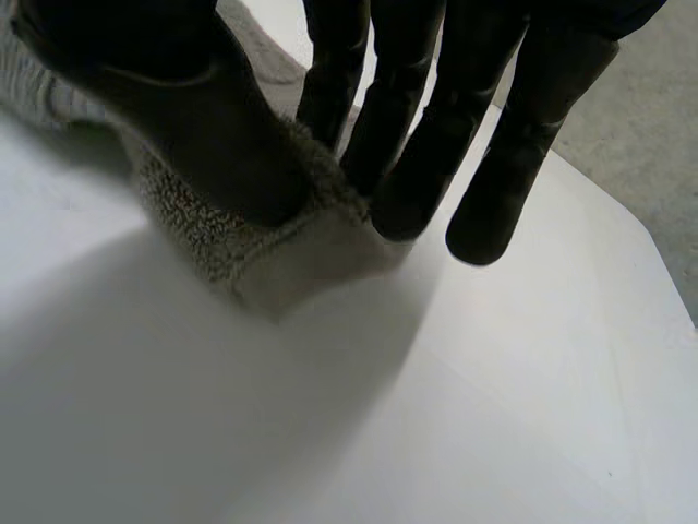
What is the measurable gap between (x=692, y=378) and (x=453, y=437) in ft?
0.851

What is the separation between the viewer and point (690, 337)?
371mm

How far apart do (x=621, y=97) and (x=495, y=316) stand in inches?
19.18

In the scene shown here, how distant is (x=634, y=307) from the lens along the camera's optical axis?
34.3 centimetres

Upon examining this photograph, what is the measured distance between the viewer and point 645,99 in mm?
542

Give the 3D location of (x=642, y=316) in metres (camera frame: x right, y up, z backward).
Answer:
(0.238, -0.046, -0.340)

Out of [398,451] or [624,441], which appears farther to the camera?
[624,441]

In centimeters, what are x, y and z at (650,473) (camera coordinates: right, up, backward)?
(16.4, -11.5, -22.8)

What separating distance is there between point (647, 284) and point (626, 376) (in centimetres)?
18.7

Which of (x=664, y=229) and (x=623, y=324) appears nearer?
(x=623, y=324)

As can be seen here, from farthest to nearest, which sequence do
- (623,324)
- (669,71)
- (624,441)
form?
(669,71) → (623,324) → (624,441)

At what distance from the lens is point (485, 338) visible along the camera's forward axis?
0.217m

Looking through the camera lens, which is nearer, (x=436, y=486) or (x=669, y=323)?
(x=436, y=486)

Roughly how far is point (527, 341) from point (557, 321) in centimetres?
4.2

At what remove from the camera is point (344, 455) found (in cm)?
14.8

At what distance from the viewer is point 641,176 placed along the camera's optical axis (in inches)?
22.84

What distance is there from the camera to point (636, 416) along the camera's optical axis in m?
0.249

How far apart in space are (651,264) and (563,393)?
0.323 m

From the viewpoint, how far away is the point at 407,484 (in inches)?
6.06

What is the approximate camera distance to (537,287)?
0.875 feet

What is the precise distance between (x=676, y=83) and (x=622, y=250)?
0.845 ft

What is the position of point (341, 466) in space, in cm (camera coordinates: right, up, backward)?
(-0.1, -7.1, -14.5)

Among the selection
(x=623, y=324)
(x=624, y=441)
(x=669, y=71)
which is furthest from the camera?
(x=669, y=71)
